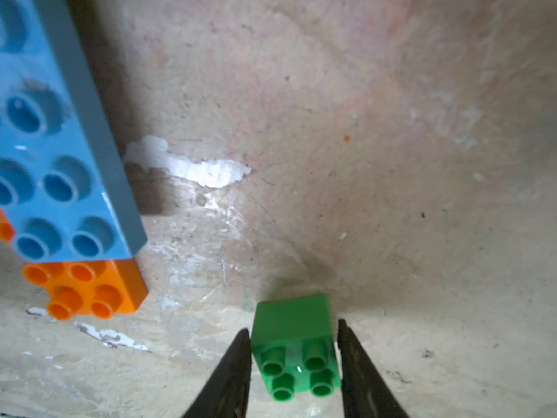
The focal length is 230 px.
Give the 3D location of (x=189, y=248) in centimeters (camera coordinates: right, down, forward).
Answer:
(-3.5, 1.5, 9.7)

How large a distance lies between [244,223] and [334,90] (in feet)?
0.173

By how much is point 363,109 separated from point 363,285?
6.6 centimetres

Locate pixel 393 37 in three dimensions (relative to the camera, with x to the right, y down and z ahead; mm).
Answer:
(32, -44, 63)

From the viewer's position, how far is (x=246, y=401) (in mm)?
87

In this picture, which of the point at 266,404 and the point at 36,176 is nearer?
the point at 36,176

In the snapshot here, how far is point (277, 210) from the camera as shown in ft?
0.285

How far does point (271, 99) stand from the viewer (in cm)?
7.2

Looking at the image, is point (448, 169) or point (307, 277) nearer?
point (448, 169)

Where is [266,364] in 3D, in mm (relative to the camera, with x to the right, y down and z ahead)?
(-4, 55, 90)

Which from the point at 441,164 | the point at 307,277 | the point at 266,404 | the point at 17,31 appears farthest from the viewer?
the point at 266,404

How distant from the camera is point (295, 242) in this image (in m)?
0.092

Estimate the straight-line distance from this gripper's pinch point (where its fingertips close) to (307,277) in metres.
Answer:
0.025

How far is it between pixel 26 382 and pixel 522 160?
0.842 feet

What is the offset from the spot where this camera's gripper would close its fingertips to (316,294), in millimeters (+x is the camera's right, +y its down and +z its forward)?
(10, -16, 7)

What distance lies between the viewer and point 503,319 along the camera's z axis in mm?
103

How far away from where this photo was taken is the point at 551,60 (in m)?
0.062

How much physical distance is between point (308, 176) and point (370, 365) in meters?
0.060

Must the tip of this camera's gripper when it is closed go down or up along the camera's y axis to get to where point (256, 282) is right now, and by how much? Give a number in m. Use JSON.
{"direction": "up", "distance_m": 0.021}

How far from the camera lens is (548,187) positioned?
0.076m

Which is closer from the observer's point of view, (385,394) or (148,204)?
(385,394)

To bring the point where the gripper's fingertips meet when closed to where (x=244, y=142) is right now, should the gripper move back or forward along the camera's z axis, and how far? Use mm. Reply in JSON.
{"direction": "back", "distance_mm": 18}

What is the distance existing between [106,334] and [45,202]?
8.1 cm

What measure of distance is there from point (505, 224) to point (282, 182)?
8.6 centimetres

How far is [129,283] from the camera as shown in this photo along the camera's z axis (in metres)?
0.097

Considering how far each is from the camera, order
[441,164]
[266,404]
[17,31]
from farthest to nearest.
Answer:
[266,404]
[441,164]
[17,31]

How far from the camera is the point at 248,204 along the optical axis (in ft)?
0.285
